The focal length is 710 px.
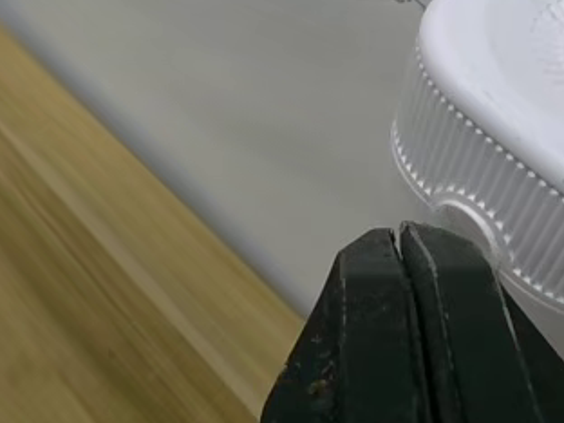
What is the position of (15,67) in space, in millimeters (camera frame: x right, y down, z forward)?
(-187, -101, 504)

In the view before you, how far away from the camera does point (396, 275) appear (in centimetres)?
7.7

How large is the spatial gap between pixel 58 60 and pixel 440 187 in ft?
1.518

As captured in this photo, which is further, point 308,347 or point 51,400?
point 51,400

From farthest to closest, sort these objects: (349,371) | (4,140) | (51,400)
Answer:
(4,140) → (51,400) → (349,371)

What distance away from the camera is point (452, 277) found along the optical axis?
0.244 ft

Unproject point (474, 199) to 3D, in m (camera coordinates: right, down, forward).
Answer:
(0.027, -0.002, 0.097)

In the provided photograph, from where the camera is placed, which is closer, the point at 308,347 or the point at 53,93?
the point at 308,347

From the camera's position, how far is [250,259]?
0.411 m

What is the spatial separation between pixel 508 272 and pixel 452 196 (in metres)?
0.013

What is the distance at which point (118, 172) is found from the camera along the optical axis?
0.436m

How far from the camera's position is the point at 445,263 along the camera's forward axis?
0.077m

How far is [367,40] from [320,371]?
19.0 centimetres

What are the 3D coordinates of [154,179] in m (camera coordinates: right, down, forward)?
(-0.076, -0.019, 0.434)

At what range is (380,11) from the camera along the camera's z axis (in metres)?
0.230

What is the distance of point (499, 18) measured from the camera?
0.105 m

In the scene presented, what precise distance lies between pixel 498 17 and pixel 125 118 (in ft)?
1.273

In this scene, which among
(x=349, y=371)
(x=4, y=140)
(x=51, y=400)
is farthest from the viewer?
(x=4, y=140)

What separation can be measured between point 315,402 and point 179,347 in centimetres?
29.8

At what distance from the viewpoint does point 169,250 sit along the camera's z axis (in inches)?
15.58

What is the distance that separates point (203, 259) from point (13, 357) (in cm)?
10.4

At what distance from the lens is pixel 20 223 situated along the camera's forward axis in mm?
407

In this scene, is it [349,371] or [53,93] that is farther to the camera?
[53,93]
